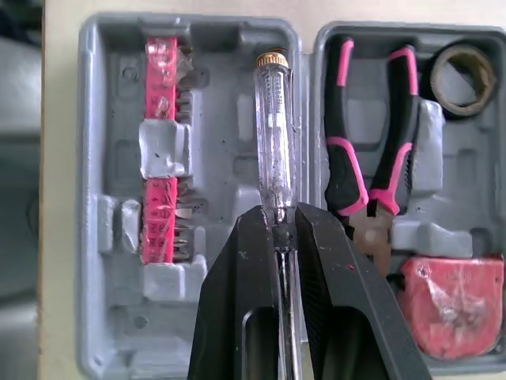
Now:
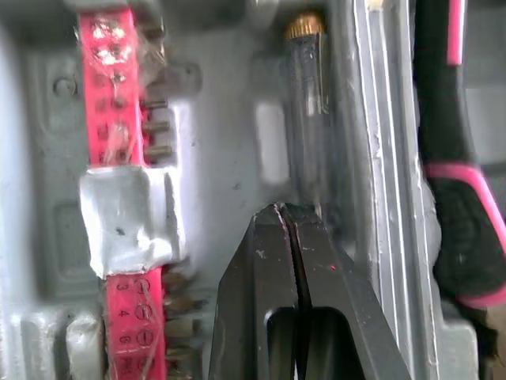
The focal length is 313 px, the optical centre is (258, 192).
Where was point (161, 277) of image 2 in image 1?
[177, 183]
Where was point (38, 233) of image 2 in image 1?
[106, 155]
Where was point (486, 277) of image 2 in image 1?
[349, 197]
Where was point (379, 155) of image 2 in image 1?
[299, 128]
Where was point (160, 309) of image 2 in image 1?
[174, 200]
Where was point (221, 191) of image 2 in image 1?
[214, 142]
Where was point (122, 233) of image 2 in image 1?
[158, 156]
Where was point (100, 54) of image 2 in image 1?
[157, 59]
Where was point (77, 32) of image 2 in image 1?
[146, 47]
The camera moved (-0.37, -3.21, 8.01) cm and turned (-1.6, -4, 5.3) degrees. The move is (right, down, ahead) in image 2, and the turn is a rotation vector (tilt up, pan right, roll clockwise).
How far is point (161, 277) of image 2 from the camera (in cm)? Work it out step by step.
Same point in image 1: (177, 183)
Lens distortion: small
Without the rotation = (177, 183) rotated by (1.6, 4, -5.3) degrees = (199, 181)
Disparity in y = 181 - 277 = -96 px
Pixels from centre = 181 - 192 = -11 px
Depth = (focal length * move down - pixels from centre * move ahead) / disparity = (313 * (-3.21) - (-11) * 8.01) / (-96) = (-1004.73 - (-88.11)) / (-96) = -916.62 / (-96) = 9.5 cm
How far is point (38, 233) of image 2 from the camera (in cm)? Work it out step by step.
Same point in image 1: (106, 155)
Lens distortion: too large to triangulate
Depth: about 10.1 cm
